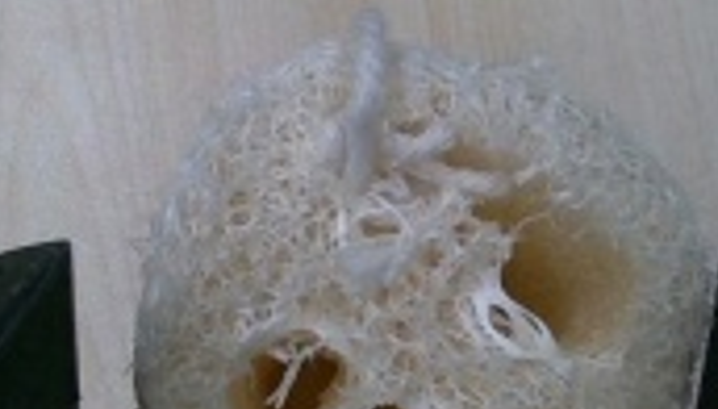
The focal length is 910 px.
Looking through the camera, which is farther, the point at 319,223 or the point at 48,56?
the point at 48,56

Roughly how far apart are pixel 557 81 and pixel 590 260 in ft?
0.290

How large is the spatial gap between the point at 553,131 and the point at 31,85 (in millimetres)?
125

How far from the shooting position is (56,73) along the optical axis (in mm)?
181

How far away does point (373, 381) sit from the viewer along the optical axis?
0.305 feet

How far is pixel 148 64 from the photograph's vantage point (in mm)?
181

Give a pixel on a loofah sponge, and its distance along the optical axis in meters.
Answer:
[419,356], 0.093 meters

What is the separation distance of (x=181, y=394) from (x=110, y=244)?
0.290 ft

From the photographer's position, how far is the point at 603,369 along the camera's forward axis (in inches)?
3.75

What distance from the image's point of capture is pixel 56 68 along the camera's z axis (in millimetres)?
181

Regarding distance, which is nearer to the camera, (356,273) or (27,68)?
(356,273)

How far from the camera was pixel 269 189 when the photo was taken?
0.092m

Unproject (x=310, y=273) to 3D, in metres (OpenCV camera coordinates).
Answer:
(-0.005, 0.007, 0.092)

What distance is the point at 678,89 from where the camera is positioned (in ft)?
0.583

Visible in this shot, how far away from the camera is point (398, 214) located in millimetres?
92

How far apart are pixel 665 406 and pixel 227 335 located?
4.6 cm

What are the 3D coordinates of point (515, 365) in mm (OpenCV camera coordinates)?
(16, 17, 94)
